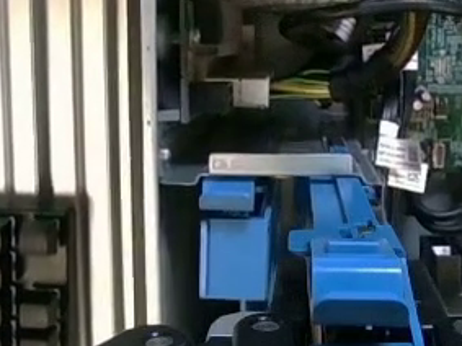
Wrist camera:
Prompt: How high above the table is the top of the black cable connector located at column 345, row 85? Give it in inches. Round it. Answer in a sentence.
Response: Its top is 3 inches up.

